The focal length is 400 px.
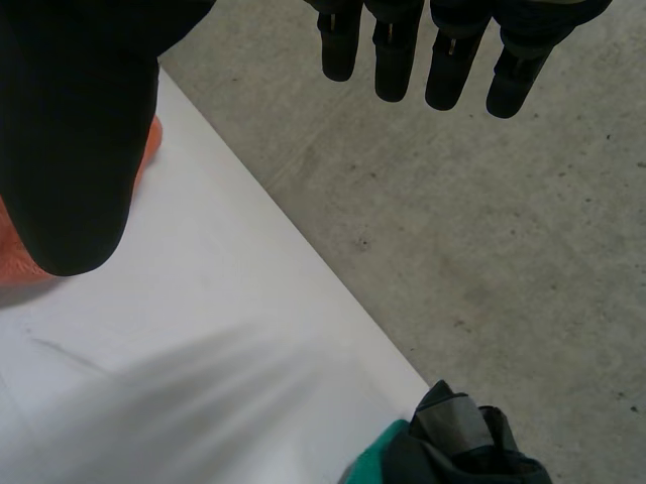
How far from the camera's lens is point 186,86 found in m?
0.842

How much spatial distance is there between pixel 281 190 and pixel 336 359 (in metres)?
0.380

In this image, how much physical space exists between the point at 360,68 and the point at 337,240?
306 mm

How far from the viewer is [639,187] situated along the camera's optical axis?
54.7cm

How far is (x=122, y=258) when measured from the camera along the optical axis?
32.5 centimetres

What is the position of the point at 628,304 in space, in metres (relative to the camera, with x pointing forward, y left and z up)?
(0.552, -0.433, -0.092)

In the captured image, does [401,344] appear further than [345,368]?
Yes

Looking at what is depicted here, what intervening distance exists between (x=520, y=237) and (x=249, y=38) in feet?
2.035

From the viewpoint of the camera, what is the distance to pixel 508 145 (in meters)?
0.609

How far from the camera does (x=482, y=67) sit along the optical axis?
2.042ft

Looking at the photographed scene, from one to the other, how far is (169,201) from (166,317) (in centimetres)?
17.6

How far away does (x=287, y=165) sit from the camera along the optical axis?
752 mm

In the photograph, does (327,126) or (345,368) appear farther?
(327,126)

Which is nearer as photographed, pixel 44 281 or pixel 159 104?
pixel 44 281

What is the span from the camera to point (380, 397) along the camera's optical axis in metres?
0.486

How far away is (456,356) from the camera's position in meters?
0.638

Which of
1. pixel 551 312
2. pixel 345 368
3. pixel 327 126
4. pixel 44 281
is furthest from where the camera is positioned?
pixel 327 126

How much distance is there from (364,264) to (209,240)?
31.9 centimetres

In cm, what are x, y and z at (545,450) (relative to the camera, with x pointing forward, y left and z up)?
(59.0, -33.9, -31.8)

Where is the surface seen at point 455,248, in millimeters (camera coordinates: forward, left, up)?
(639, -219, -16)

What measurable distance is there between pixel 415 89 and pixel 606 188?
1.054 feet

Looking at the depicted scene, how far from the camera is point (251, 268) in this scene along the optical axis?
481 mm

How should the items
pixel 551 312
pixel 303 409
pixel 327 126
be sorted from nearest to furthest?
1. pixel 303 409
2. pixel 551 312
3. pixel 327 126
